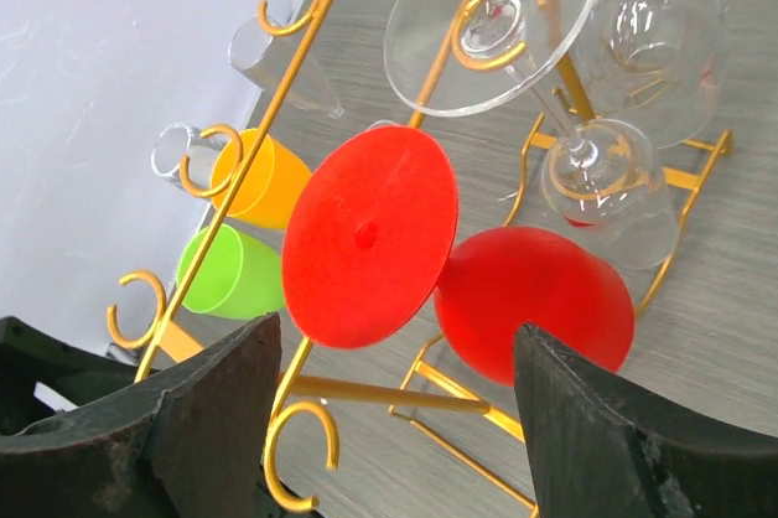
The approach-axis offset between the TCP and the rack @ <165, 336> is 4cm.
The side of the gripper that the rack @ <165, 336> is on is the left.
